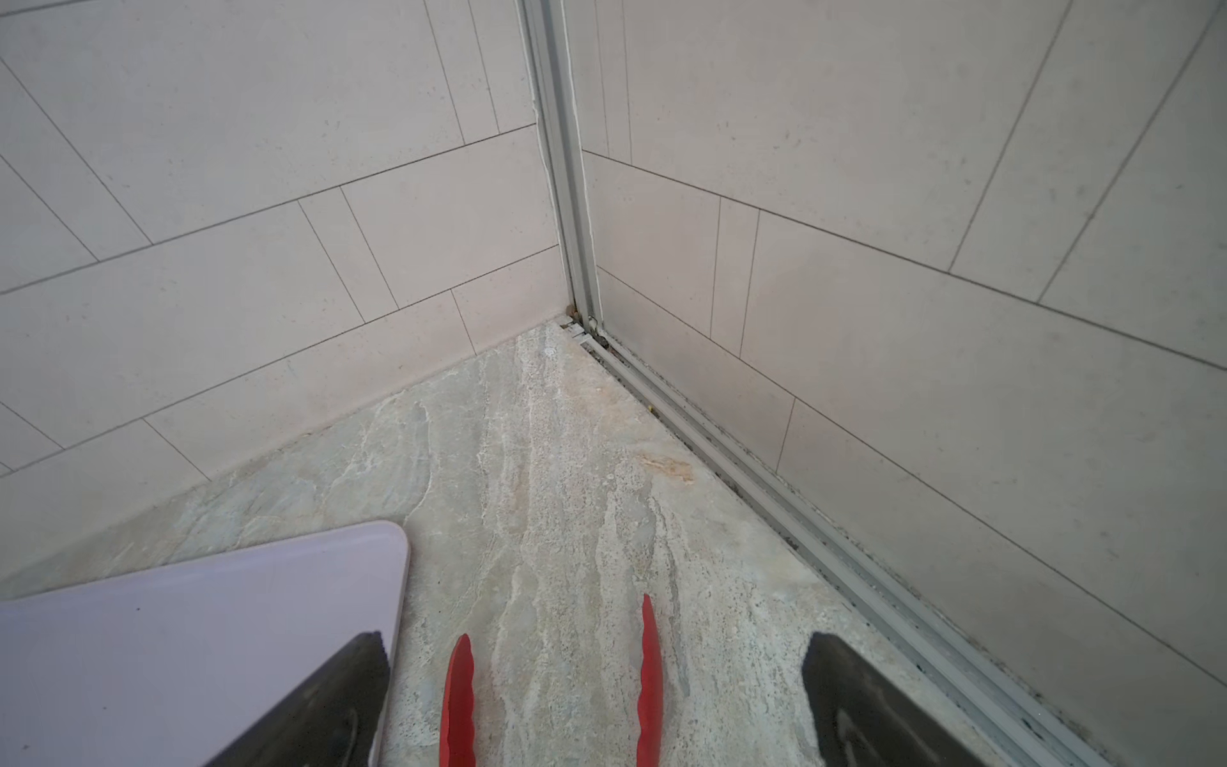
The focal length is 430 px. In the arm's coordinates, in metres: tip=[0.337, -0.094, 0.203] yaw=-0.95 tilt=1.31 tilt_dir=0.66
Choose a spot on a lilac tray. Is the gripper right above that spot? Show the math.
Lilac tray: pixel (147, 661)
Spot straight below the gripper: below the picture
Offset right in the picture ≈ -0.352 m
Offset up in the picture ≈ 0.088 m
Picture right, in the arm's axes = (cos(yaw), sin(yaw)) = (cos(-0.95), sin(-0.95)) = (0.582, -0.813)
Picture up, in the arm's axes = (-sin(yaw), cos(yaw)) = (0.813, 0.582)
Move = offset right × picture right + offset up × picture up = -0.352 × (0.582, -0.813) + 0.088 × (0.813, 0.582) = (-0.133, 0.337) m
New position = tip + move = (0.337, -0.094) + (-0.133, 0.337) = (0.204, 0.243) m
Length of the move = √((-0.133)² + 0.337²) = 0.362 m
Lined up (within 0.02 m)? 0.362 ≥ 0.02, so no
